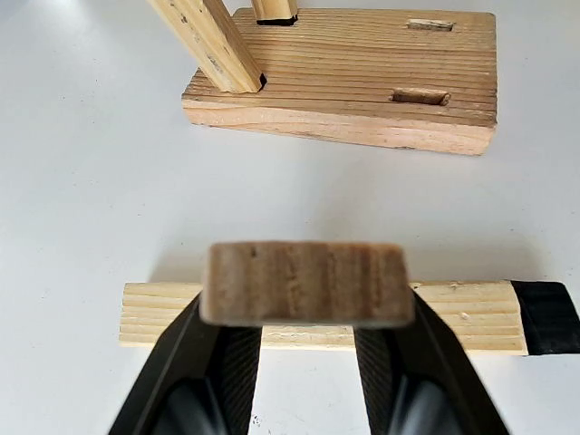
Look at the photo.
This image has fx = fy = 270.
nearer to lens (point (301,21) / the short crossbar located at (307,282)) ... short crossbar located at (307,282)
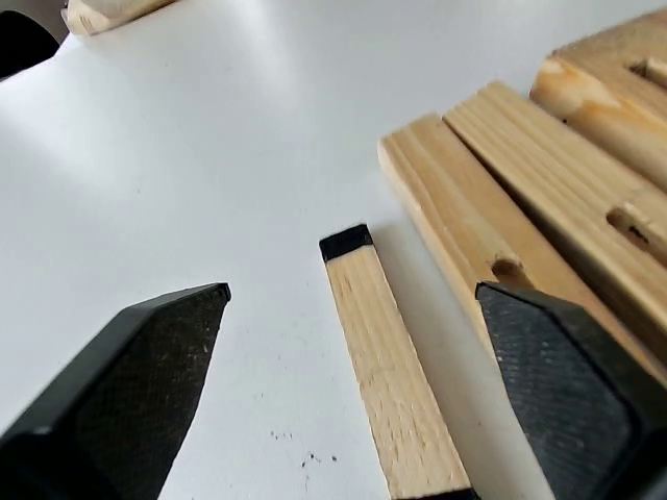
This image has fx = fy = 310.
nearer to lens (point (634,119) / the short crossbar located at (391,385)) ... short crossbar located at (391,385)
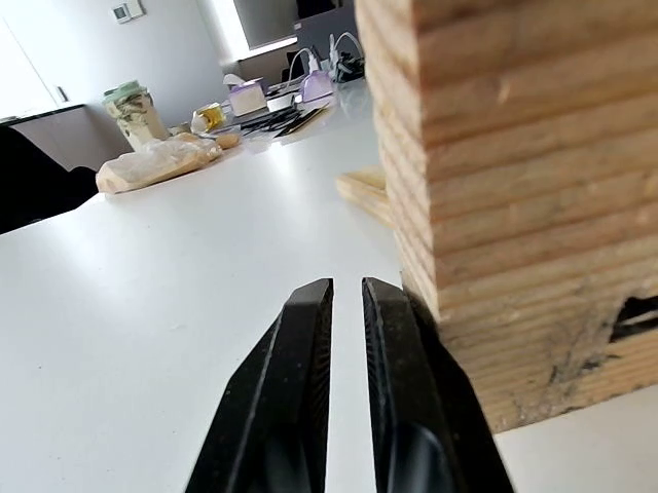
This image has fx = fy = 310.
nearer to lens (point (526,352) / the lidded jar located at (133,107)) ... point (526,352)
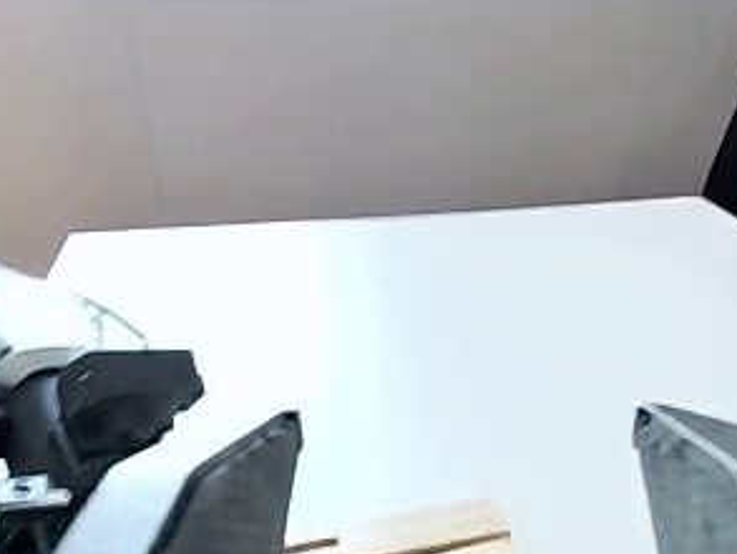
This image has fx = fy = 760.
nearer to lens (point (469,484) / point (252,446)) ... point (252,446)
